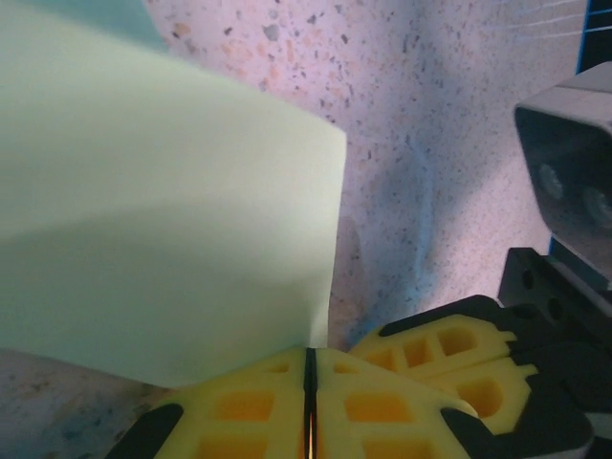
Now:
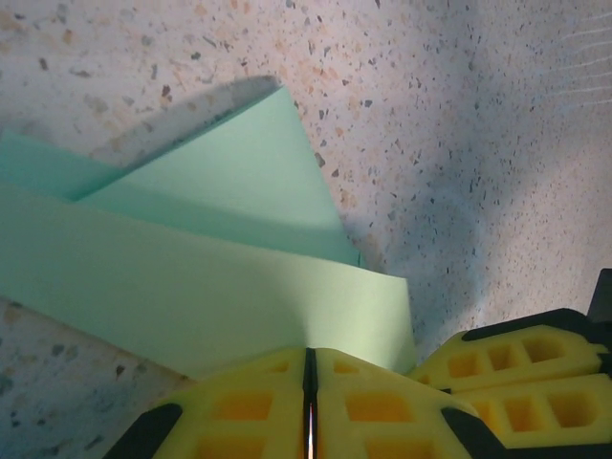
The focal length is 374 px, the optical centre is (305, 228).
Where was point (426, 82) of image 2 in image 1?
out of view
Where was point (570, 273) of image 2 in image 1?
[516, 203]
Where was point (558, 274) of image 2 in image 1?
[505, 202]
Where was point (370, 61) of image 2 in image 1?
out of view
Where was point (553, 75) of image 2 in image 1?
out of view
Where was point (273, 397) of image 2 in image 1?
on the gripper
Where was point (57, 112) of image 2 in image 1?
out of view
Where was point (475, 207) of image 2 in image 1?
[411, 78]
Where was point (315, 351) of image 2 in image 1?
on the gripper
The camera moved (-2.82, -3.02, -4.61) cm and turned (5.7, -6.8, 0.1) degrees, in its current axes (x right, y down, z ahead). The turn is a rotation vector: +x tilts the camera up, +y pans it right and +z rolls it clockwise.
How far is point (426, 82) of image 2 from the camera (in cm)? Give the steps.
Match in image 1: out of view, so can't triangulate
Estimated depth: about 13.9 cm
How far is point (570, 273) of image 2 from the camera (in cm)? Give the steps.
Match in image 1: (516, 203)
Lens distortion: small
With the camera's turn undone = (516, 203) rotated by (-5.7, 6.8, -0.1) degrees = (579, 239)
Shift in y = 239 - 273 = -34 px
Pixels from centre = 239 - 228 = 11 px
Depth = (focal length * move down - pixels from centre * move ahead) / shift = (374 * (-3.02) - 11 * (-4.61)) / (-34) = (-1129.48 - (-50.71)) / (-34) = -1078.77 / (-34) = 31.7 cm
